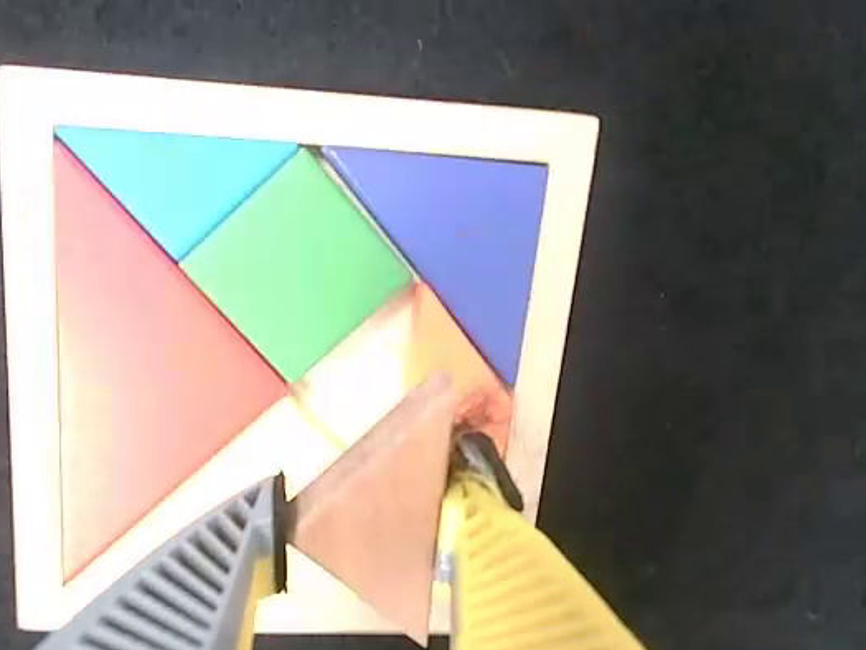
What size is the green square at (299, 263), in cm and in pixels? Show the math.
True size ≈ 3.5 cm
Edge pixels: (233, 322), (360, 211)
Size in the image = √((360 - 233)² + (322 - 211)²) = 169 px
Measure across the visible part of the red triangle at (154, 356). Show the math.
True size ≈ 4.1 cm
Edge pixels: (59, 359), (256, 354)
Size in the image = √((256 - 59)² + (359 - 354)²) = 197 px
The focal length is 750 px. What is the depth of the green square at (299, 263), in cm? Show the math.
Depth = focal length × true size / size in the image = 750 × 3.5 / 169 = 15.5 cm
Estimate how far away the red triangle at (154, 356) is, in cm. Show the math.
Depth = focal length × true size / size in the image = 750 × 4.1 / 197 = 15.6 cm
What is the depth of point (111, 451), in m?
0.16
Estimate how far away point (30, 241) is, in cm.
15.4
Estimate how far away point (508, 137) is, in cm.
15.2
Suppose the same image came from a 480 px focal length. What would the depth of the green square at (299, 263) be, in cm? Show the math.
Depth = focal length × true size / size in the image = 480 × 3.5 / 169 = 9.9 cm
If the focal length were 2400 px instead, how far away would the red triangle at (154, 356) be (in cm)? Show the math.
Depth = focal length × true size / size in the image = 2400 × 4.1 / 197 = 49.9 cm
